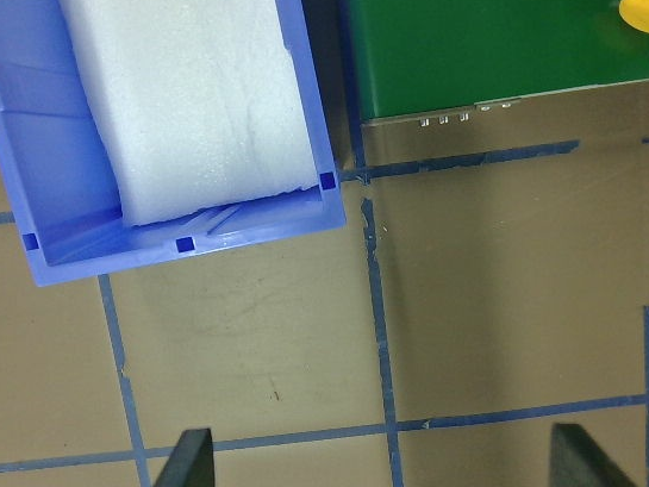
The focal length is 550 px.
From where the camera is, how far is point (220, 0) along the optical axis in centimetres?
42.0

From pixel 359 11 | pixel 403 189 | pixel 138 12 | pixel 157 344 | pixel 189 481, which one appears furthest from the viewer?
pixel 157 344

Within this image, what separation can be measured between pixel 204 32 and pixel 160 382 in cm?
31.1

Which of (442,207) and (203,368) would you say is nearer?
(442,207)

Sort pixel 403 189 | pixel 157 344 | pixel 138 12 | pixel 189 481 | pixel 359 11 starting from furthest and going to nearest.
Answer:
pixel 157 344
pixel 403 189
pixel 138 12
pixel 359 11
pixel 189 481

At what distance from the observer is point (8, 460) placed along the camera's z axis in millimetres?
537

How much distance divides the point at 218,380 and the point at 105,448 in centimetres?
13.1

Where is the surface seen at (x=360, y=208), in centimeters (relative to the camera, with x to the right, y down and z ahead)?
(3.1, -3.0, 47.9)

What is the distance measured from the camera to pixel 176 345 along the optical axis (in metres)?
0.51

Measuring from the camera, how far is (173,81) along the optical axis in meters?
0.43

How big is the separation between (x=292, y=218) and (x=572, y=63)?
8.79 inches

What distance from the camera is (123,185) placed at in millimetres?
447

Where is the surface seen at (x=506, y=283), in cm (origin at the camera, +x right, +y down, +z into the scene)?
(16.2, 3.6, 48.8)

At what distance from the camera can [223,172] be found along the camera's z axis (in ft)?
1.45

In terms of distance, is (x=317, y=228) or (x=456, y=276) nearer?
(x=317, y=228)

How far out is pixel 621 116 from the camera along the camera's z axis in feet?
1.50

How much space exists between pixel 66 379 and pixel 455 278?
1.216 ft

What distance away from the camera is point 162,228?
0.42 m

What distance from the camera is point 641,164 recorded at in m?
0.47

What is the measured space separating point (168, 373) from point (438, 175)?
0.30 m

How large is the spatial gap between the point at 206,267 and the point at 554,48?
0.33 metres

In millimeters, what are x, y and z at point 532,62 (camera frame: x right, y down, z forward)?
(145, -126, 380)

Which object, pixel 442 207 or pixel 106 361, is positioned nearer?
pixel 442 207
